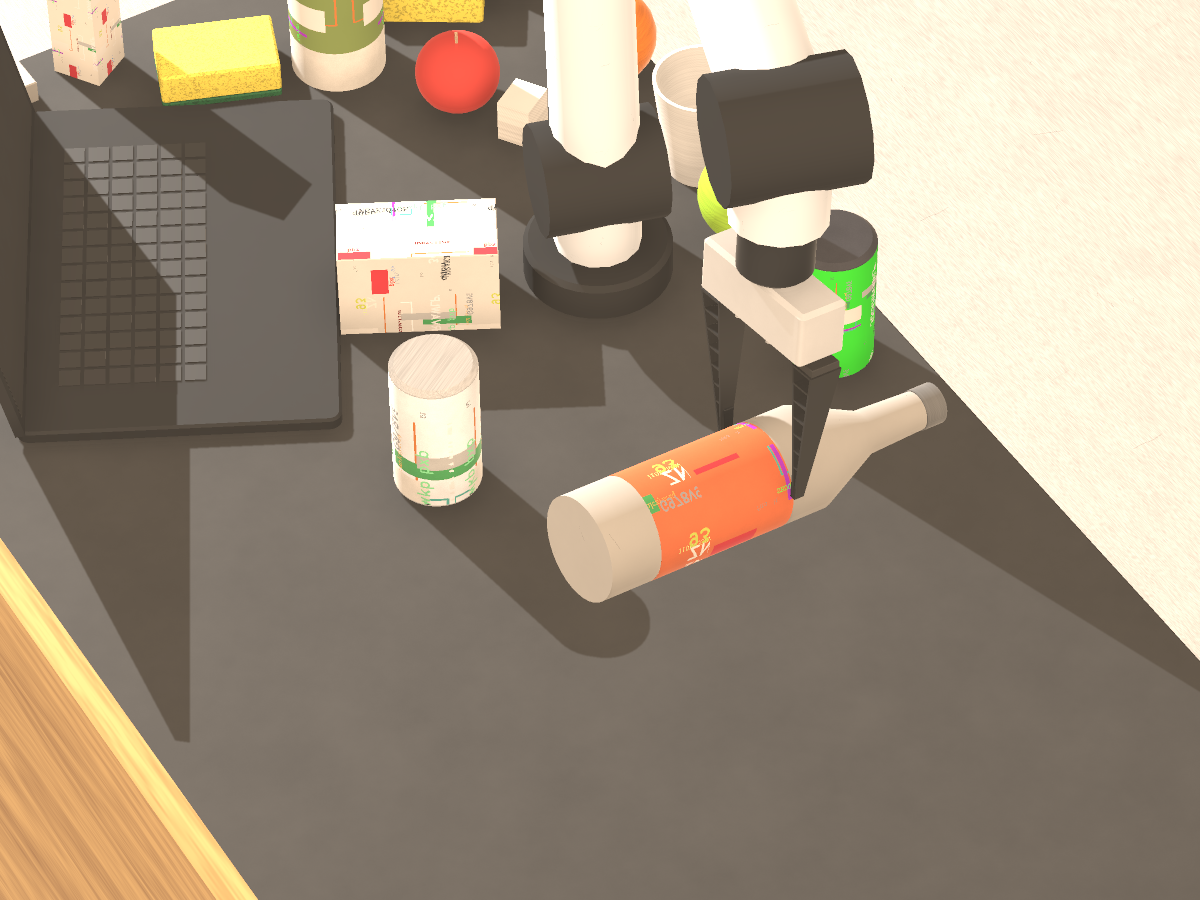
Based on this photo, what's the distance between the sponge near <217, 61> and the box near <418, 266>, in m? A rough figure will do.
0.3 metres.
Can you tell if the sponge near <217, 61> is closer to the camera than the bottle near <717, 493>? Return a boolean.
False
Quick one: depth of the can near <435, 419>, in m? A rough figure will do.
3.8 metres.
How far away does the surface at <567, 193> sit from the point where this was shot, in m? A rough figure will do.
3.9 metres.
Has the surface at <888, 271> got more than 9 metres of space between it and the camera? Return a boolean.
False
